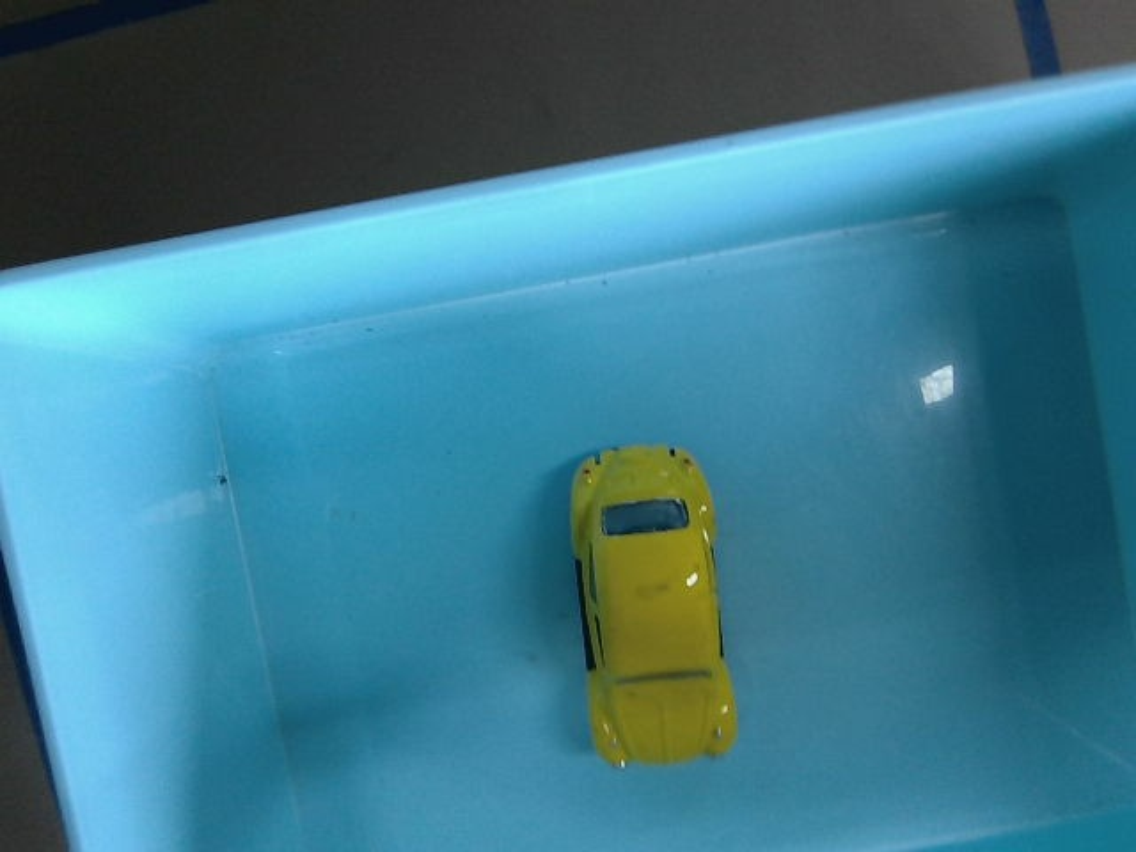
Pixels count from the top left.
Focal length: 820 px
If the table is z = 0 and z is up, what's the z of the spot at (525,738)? ~0.0 inches
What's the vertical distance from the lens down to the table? ~11.2 inches
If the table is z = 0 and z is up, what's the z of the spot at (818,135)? ~4.0 inches
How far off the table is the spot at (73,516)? ~3.0 inches
